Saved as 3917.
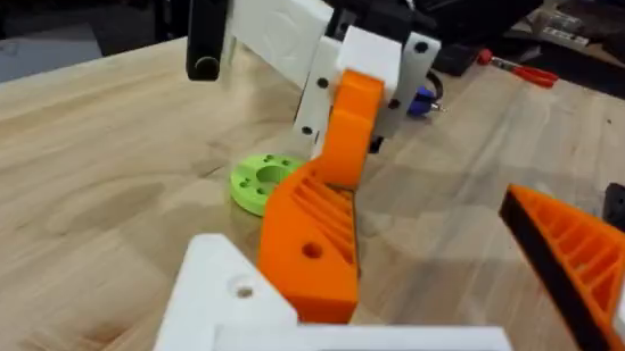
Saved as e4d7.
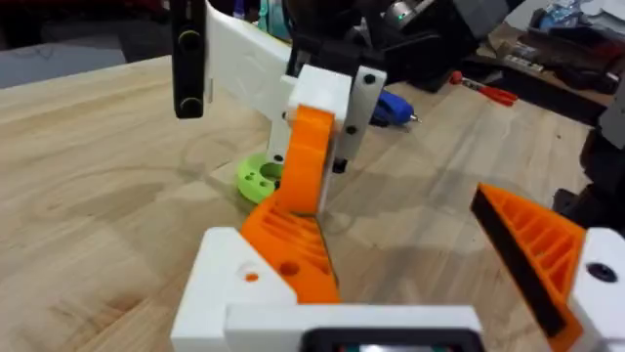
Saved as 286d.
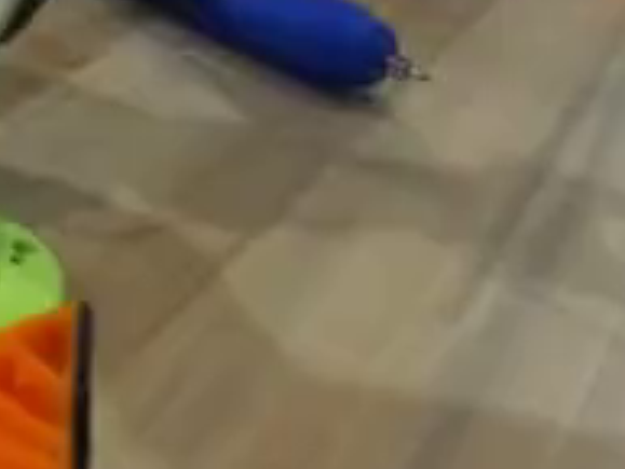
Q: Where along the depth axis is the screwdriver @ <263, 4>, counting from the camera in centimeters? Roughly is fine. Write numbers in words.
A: sixty-four centimetres
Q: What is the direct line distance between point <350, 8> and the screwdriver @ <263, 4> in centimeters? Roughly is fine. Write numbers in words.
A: five centimetres
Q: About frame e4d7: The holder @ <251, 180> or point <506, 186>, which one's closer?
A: the holder @ <251, 180>
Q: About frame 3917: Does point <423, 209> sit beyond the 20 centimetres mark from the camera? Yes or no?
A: yes
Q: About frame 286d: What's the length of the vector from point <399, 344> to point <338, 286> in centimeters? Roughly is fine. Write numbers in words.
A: four centimetres
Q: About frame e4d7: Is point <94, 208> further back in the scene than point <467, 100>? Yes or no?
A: no
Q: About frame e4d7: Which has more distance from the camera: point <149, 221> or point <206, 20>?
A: point <149, 221>
